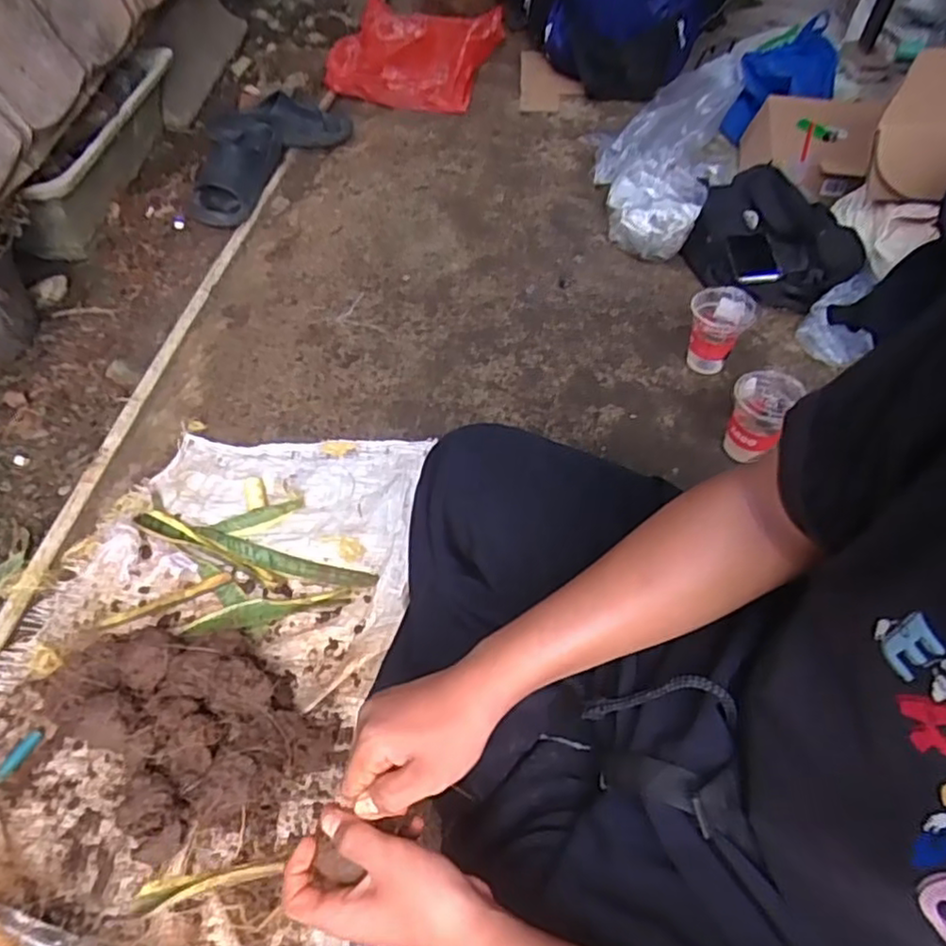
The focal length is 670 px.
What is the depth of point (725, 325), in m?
0.99
